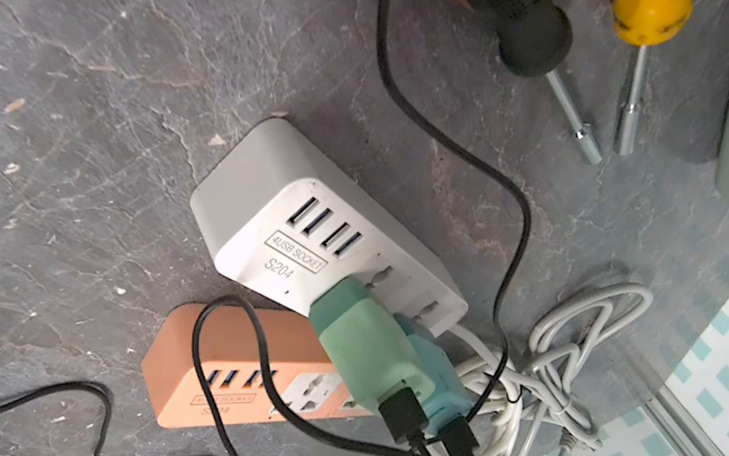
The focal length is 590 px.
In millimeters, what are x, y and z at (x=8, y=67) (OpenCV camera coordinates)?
(-100, -42, 157)

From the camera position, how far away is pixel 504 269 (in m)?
0.38

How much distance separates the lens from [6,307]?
8.23 inches

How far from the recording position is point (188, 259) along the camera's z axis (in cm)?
23.9

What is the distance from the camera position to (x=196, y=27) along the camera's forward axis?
177 mm

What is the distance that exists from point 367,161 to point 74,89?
0.12 meters

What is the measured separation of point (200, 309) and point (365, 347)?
0.270 feet

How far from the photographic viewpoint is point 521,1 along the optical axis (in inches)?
7.68

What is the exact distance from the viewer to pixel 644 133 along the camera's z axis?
33.9cm

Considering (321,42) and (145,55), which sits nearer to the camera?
(145,55)

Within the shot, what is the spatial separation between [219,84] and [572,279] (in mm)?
311

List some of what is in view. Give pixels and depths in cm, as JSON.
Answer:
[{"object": "green adapter", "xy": [370, 344], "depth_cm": 22.6}, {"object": "orange power strip", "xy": [224, 380], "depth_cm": 25.6}, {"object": "white power strip", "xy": [313, 223], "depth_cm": 21.3}]

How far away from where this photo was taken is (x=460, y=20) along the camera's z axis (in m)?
0.23

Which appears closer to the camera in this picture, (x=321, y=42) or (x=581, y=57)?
(x=321, y=42)

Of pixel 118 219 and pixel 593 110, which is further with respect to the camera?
pixel 593 110

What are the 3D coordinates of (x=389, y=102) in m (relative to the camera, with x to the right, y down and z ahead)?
(0.007, -0.044, 0.236)

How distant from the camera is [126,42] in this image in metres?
0.17

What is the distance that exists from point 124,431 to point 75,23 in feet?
0.71
